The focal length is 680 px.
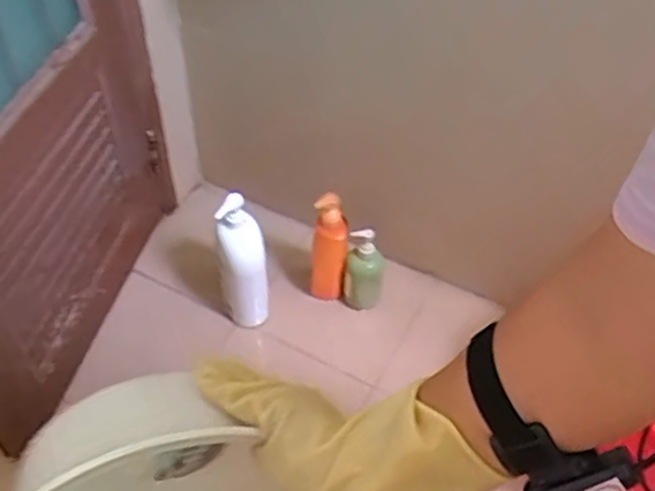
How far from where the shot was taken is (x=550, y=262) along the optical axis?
1.463 meters

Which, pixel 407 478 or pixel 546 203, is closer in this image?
pixel 407 478

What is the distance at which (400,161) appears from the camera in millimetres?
1379

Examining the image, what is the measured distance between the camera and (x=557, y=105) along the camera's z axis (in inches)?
53.54

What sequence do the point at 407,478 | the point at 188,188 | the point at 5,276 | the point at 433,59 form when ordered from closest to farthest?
1. the point at 407,478
2. the point at 5,276
3. the point at 433,59
4. the point at 188,188

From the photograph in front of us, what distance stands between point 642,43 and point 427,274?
0.634 meters

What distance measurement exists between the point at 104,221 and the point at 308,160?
60.7 centimetres

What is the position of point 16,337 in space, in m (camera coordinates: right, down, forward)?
(-0.497, 0.147, 1.089)

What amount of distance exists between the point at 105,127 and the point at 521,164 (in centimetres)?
83.2

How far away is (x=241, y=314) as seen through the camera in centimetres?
134.3

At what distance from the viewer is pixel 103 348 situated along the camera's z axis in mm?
1273

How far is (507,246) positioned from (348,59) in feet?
1.787

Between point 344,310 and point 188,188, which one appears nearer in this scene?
point 344,310

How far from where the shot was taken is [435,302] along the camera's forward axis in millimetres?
1396

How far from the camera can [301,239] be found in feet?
5.151

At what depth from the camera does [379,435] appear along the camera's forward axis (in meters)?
0.449

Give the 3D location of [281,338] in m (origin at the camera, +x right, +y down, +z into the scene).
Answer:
(-0.089, 0.182, 1.334)

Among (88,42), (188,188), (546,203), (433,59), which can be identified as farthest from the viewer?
(188,188)

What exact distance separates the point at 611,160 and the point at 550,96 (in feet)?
0.674

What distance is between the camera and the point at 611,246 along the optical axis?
14.46 inches

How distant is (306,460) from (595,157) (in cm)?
115.9

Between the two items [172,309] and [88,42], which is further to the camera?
[172,309]

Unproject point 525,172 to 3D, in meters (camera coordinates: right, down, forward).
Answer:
(0.414, -0.153, 1.426)
